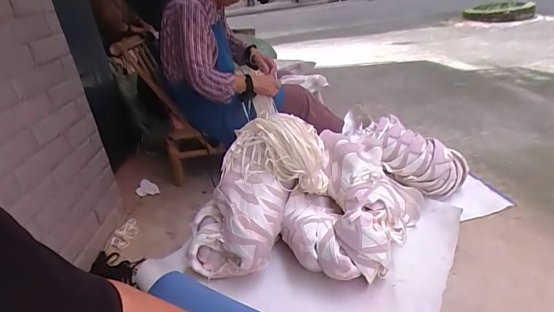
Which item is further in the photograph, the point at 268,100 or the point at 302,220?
the point at 268,100

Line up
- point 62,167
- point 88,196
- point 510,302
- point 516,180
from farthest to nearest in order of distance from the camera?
point 516,180 > point 88,196 > point 62,167 > point 510,302

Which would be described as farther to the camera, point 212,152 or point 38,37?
point 212,152

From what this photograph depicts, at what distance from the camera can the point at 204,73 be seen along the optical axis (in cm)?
132.3

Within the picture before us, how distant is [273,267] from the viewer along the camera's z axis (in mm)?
1135

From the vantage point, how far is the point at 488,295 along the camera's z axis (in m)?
0.966

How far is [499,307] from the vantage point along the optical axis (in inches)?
36.54

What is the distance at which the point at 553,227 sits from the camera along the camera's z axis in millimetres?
1228

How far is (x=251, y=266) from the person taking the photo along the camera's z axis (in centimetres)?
101.2

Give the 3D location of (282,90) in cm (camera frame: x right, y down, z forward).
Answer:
(2.6, -28.7, 172.1)

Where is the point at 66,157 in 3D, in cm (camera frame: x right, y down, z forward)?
(-60.5, 0.4, 112.0)

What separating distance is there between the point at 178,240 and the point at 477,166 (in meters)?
1.177

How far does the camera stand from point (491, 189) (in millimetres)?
1396

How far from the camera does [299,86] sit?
5.508 feet

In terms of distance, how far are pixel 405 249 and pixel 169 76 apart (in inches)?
40.82

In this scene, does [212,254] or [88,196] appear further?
[88,196]

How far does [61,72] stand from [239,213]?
69.1 cm

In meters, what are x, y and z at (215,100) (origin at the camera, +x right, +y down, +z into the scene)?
(-0.220, -0.199, 1.403)

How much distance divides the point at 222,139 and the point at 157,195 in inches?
13.77

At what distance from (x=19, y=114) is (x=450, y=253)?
48.15 inches

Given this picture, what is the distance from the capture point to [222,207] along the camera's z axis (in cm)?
107.1

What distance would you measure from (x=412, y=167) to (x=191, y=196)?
2.677 feet

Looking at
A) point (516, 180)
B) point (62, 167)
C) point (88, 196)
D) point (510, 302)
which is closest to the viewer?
point (510, 302)
